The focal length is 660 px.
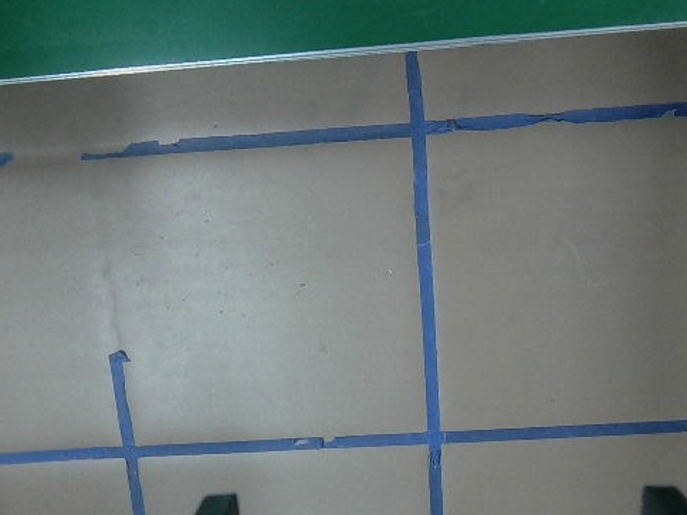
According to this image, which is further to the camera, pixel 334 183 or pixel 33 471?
pixel 33 471

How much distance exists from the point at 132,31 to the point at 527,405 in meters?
0.381

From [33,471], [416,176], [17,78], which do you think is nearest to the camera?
[17,78]

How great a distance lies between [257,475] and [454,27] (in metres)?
0.373

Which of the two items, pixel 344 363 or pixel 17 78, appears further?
pixel 344 363

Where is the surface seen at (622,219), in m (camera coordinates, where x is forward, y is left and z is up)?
(0.470, -0.205, 0.028)

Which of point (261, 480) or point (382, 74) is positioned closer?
point (382, 74)

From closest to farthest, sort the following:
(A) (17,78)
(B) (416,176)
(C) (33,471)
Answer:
(A) (17,78) < (B) (416,176) < (C) (33,471)

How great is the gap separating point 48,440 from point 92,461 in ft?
0.129

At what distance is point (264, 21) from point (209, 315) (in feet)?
0.745

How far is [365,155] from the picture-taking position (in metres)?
0.481

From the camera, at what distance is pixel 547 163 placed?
0.468 meters

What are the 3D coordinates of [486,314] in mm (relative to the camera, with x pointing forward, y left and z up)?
(493, -109, -43)

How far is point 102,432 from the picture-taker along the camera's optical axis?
54.3cm

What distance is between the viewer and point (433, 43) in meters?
0.390

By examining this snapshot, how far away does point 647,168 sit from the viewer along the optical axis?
18.17 inches

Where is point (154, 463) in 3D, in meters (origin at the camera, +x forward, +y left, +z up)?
(0.544, 0.153, -0.167)

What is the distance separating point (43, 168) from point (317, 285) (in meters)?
0.222

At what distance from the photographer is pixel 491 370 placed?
0.501 meters

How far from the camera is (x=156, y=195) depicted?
1.647 feet

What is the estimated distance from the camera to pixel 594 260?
477mm

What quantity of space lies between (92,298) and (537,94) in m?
0.368

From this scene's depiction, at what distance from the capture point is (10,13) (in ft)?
1.349
